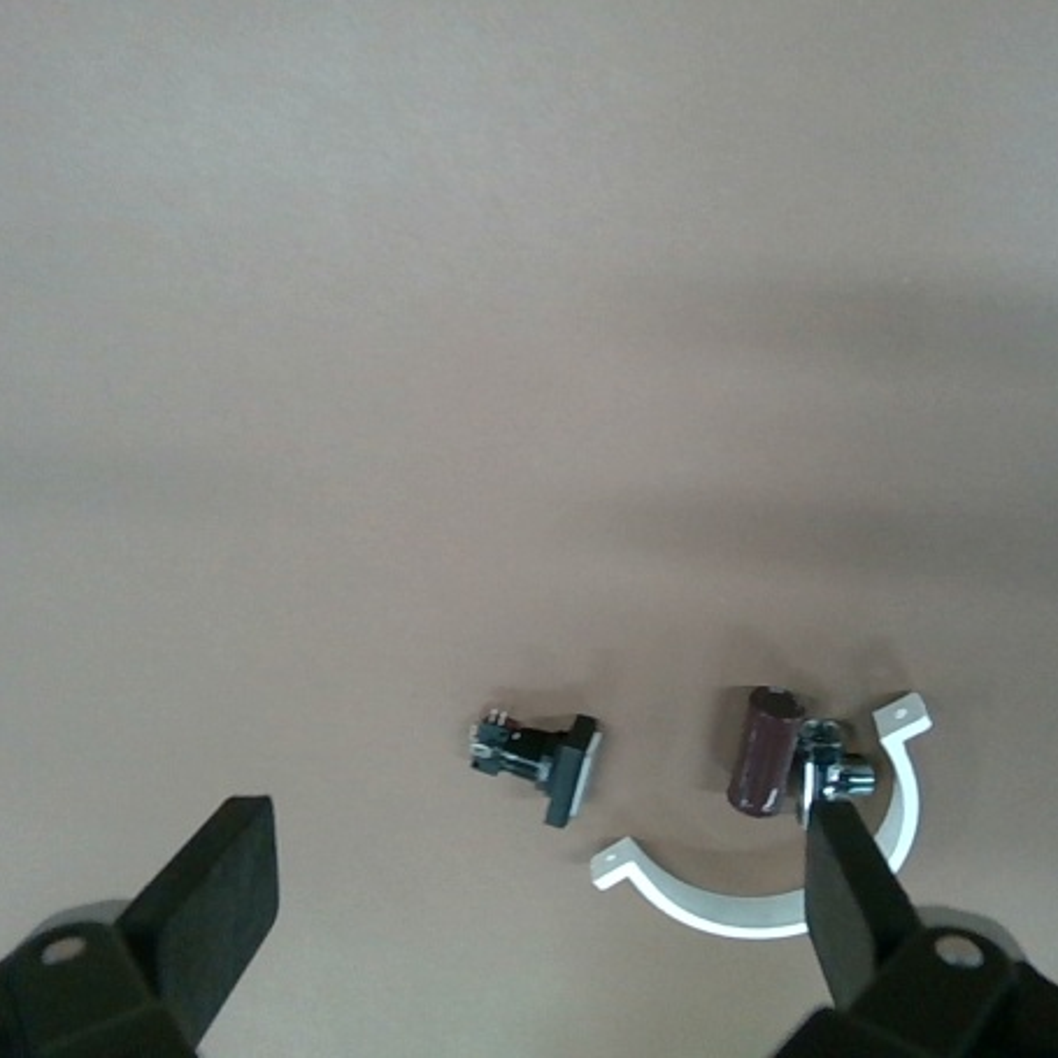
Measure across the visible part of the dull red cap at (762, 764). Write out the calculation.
True span: about 6.6 cm
Edge pixels: (750, 815), (780, 691)
Span in the image = sqrt((780 - 750)^2 + (815 - 691)^2) = 128 px
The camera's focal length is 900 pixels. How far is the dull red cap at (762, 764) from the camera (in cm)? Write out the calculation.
Depth = focal length * true span / span in the image = 900 * 6.6 / 128 = 46.4 cm
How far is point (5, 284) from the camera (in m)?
0.42
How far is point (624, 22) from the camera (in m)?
0.37
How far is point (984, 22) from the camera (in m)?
0.37
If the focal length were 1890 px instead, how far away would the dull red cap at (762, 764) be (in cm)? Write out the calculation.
Depth = focal length * true span / span in the image = 1890 * 6.6 / 128 = 97.5 cm
